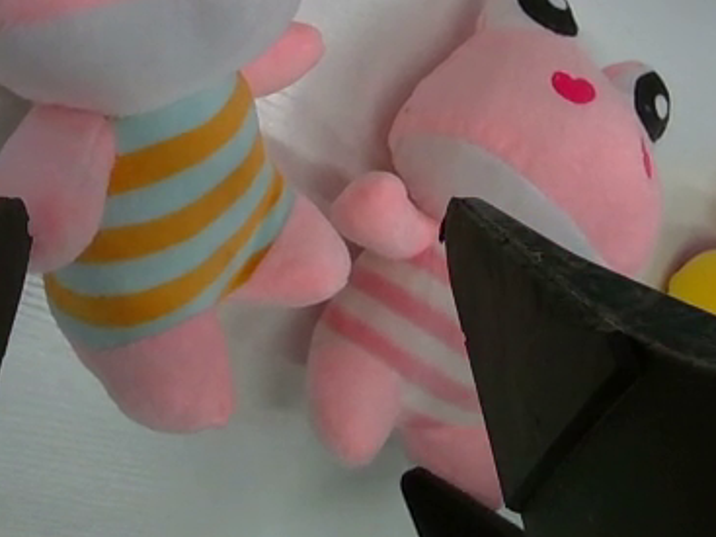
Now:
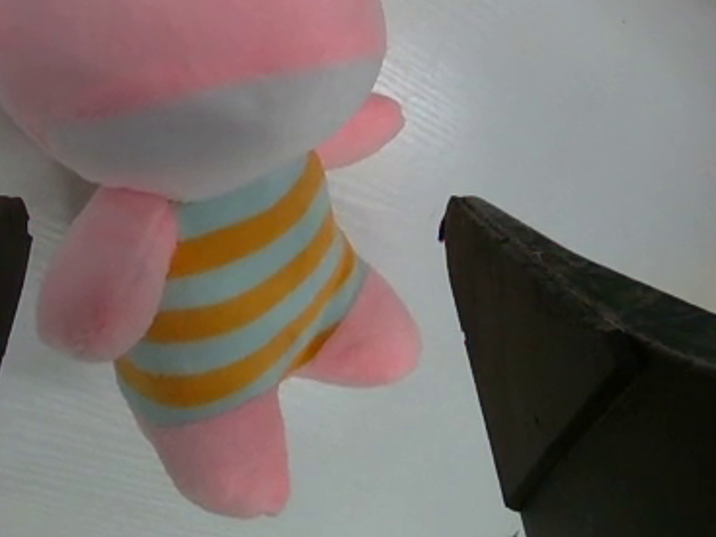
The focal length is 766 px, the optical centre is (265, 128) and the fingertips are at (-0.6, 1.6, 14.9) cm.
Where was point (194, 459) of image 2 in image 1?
[138, 377]
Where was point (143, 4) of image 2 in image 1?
out of view
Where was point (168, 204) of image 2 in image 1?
[105, 119]
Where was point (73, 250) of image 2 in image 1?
[9, 168]
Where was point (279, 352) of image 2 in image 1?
[218, 270]
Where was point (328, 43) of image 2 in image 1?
out of view
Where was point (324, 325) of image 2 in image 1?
[259, 245]
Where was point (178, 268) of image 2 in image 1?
[118, 184]
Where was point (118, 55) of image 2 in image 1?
out of view
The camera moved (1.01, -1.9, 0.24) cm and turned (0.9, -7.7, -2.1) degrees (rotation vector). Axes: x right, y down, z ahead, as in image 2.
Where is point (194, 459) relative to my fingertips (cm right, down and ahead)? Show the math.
In image 1: (138, 377)
Lens distortion: small
Without the rotation = (138, 377) rotated by (-0.9, 7.7, 2.1) degrees = (233, 384)
Disparity in y = 384 - 459 = -75 px
Pixels from centre = 384 - 128 = 256 px
Depth = (focal length * move down - pixels from centre * move ahead) / disparity = (766 * (-1.9) - 256 * 0.24) / (-75) = (-1455.4 - 61.44) / (-75) = -1516.84 / (-75) = 20.2 cm
Right of the camera = (x - centre x) * depth / focal length = (194 - 265) * 20.2 / 766 = -1.9 cm
Down from the camera = (y - centre y) * depth / focal length = (459 - 128) * 20.2 / 766 = 8.7 cm
Offset = (right, down, depth) - fingertips = (-1.9, 8.7, 20.2) - (-0.6, 1.6, 14.9) = (-1.3, 7.1, 5.3) cm
Is that point where the fingertips would close? no
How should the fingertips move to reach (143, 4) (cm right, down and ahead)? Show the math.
In image 1: out of view, so can't triangulate
Depth by eye ≈ 15.9 cm
Right of the camera = (x - centre x) * depth / focal length = (143 - 265) * 15.9 / 766 = -2.5 cm
Down from the camera = (y - centre y) * depth / focal length = (4 - 128) * 15.9 / 766 = -2.6 cm
Offset = (right, down, depth) - fingertips = (-2.5, -2.6, 15.9) - (-0.6, 1.6, 14.9) = (-1.9, -4.2, 1.0) cm
Is that point where the fingertips would close? no
